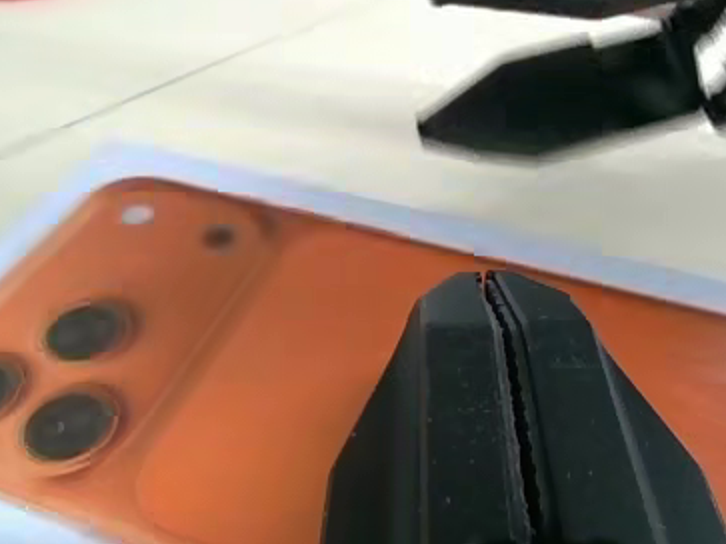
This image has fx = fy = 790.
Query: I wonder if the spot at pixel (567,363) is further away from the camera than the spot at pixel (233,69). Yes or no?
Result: No.
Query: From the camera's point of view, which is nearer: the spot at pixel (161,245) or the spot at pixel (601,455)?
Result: The spot at pixel (601,455).
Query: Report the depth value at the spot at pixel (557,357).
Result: 7.1 cm.
